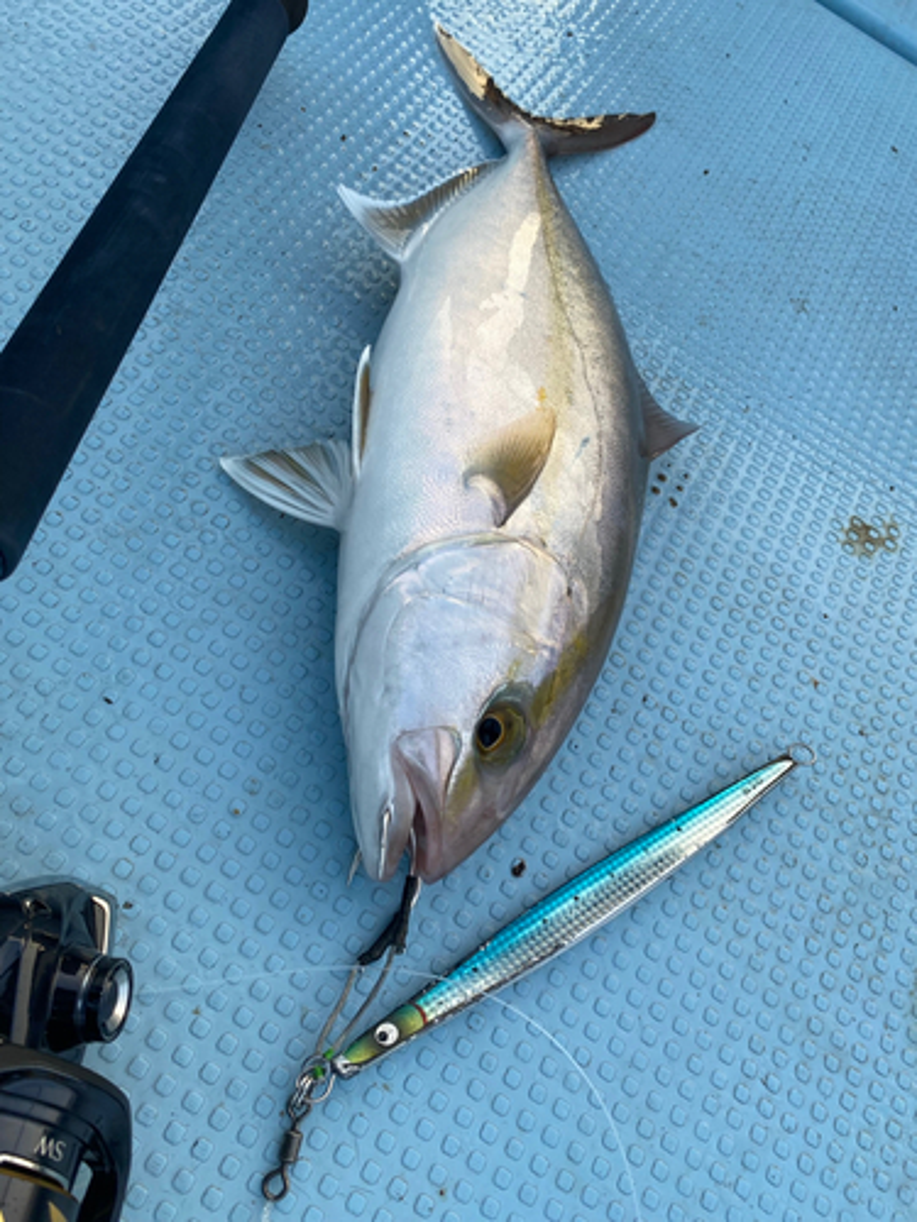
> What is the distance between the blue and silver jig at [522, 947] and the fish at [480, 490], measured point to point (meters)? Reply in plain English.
Looks like 0.169 m.
